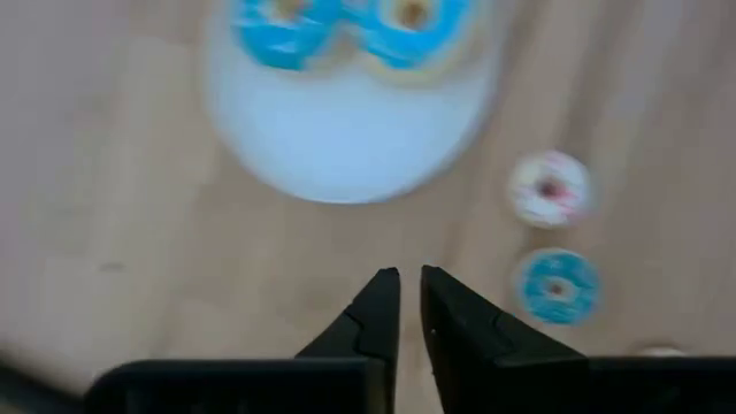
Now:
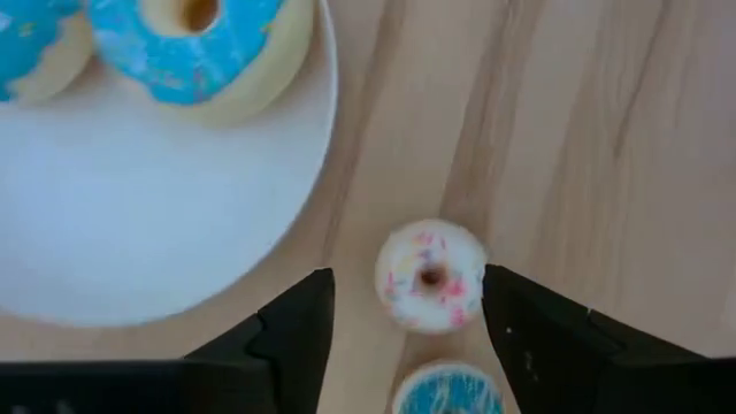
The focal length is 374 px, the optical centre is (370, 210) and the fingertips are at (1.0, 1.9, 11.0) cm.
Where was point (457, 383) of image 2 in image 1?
[565, 259]
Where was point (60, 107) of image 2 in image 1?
[323, 78]
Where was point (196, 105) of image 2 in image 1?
[412, 69]
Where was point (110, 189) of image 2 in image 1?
[346, 126]
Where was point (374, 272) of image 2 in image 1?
[506, 186]
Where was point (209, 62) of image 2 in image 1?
[427, 46]
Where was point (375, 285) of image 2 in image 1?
[506, 196]
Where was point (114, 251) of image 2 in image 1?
[343, 162]
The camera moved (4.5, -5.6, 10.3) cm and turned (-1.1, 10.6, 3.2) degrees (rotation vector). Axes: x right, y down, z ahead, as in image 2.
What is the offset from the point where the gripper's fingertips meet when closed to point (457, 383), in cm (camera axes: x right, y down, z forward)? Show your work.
In image 1: (565, 259)
Lens distortion: small
Without the rotation = (565, 259) rotated by (1.1, -10.6, -3.2) degrees = (486, 240)
Parallax in y = 240 − 383 = -143 px
Pixels from centre = 240 − 210 = 30 px
Depth = (focal length × move down − pixels from centre × move ahead) ÷ parallax = (374 × (-5.6) − 30 × 10.3) ÷ (-143) = (-2094.4 − 309) ÷ (-143) = -2403.4 ÷ (-143) = 16.8 cm
Right of the camera = (x − centre x) × depth ÷ focal length = (457 − 370) × 16.8 ÷ 374 = 3.9 cm
Down from the camera = (y − centre y) × depth ÷ focal length = (383 − 210) × 16.8 ÷ 374 = 7.8 cm
From the fingertips = (right, down, depth) − fingertips = (3.9, 7.8, 16.8) − (1.0, 1.9, 11.0) = (2.9, 5.9, 5.8) cm
Between the fingers? no
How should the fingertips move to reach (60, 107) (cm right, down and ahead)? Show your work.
In image 1: (323, 78)
Lens distortion: small
Without the rotation = (323, 78) rotated by (1.1, -10.6, -3.2) degrees = (242, 69)
Parallax in x = 242 − 60 = 182 px
Pixels from centre = 242 − 370 = -128 px
Depth = (focal length × move right − pixels from centre × move ahead) ÷ parallax = (374 × 4.5 − (-128) × 10.3) ÷ 182 = (1683 − (-1318.4)) ÷ 182 = 3001.4 ÷ 182 = 16.5 cm
Right of the camera ≈ -13.9 cm
Down from the camera ≈ -4.6 cm
From the fingertips = (right, down, depth) − fingertips = (-13.9, -4.6, 16.5) − (1.0, 1.9, 11.0) = (-14.9, -6.5, 5.5) cm
Between the fingers? no
